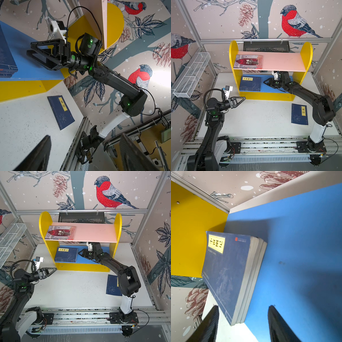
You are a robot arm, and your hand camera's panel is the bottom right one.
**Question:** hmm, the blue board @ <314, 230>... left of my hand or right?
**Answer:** Right.

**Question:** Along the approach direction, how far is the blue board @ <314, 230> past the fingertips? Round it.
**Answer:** 5 cm.

